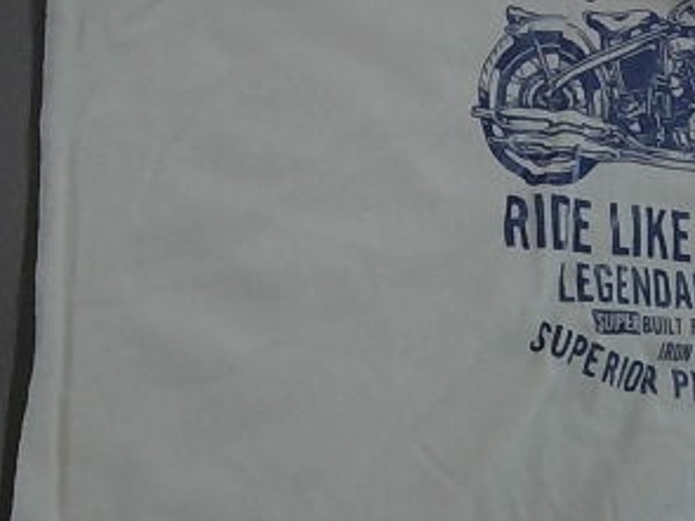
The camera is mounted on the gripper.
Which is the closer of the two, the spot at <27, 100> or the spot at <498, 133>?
spot at <27, 100>
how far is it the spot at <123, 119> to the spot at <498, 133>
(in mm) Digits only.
115
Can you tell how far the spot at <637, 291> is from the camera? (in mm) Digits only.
347
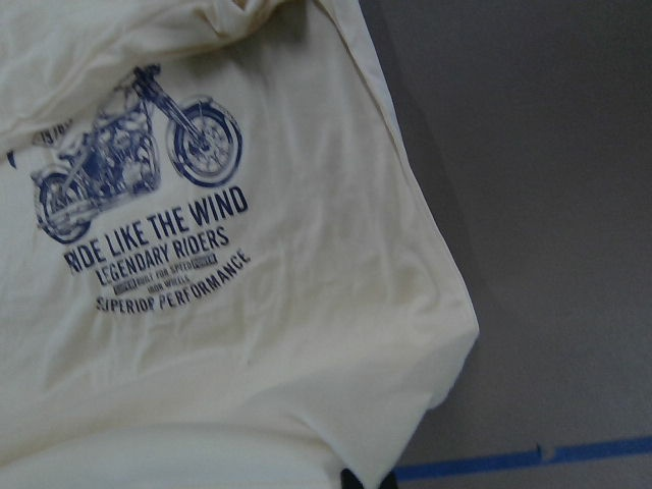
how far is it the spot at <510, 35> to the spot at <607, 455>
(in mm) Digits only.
237
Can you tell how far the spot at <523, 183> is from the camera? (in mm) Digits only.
248
